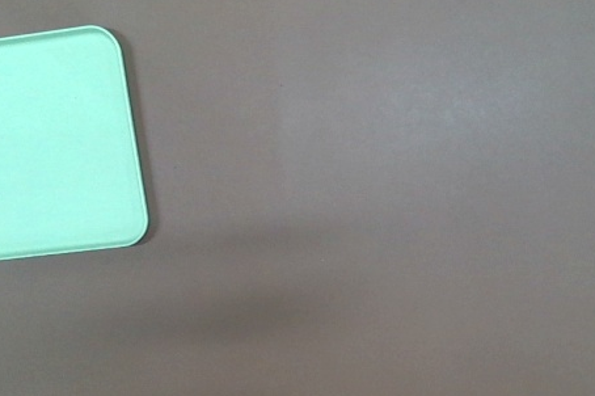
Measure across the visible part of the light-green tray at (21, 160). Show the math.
Actual size ≈ 26.7 cm
Edge pixels: (2, 38), (25, 256)
Size in pixels = √((25 − 2)² + (256 − 38)²) = 219 px
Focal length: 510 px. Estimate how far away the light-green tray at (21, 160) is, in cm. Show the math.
Depth = focal length × actual size / size in pixels = 510 × 26.7 / 219 = 62.2 cm
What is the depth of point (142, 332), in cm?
65.6
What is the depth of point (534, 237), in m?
0.607
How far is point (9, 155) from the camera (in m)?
0.626
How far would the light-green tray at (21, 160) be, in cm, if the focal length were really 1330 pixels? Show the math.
Depth = focal length × actual size / size in pixels = 1330 × 26.7 / 219 = 162.2 cm
